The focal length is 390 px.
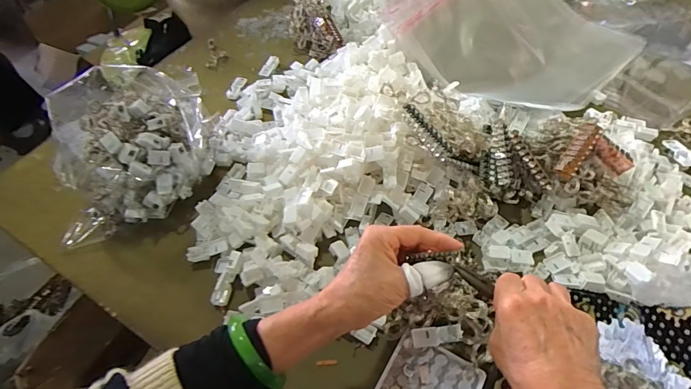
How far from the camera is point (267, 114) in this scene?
2.281 feet

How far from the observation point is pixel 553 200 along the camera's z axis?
21.70 inches

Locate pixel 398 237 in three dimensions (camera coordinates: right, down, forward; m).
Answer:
(0.047, 0.039, 0.351)

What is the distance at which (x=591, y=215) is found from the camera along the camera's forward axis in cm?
51.8

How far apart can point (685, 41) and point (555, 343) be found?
0.984m

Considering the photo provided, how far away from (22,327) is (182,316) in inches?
34.72

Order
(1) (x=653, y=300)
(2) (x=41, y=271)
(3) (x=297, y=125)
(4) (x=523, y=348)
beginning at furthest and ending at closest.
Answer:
(2) (x=41, y=271), (3) (x=297, y=125), (1) (x=653, y=300), (4) (x=523, y=348)

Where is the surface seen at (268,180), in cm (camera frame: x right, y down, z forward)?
(-10.8, -2.0, 55.1)

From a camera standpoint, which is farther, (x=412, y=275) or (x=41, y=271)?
(x=41, y=271)

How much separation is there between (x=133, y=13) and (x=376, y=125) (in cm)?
179.6

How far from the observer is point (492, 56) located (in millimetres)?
743

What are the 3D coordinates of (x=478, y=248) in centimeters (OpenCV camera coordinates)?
(17.7, 7.2, 52.4)

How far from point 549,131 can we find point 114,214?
2.066 feet

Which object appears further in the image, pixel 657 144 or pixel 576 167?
pixel 657 144

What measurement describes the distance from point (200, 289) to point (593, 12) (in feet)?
3.260

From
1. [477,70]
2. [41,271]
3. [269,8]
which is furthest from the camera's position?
[41,271]

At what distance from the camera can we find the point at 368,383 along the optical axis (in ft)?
1.406

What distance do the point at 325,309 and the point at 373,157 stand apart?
24.9 cm

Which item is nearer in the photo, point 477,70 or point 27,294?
point 477,70

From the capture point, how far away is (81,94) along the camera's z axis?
0.560 m

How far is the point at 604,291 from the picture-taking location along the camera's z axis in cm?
46.5

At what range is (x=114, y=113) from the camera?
516 mm

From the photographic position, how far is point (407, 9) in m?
0.732
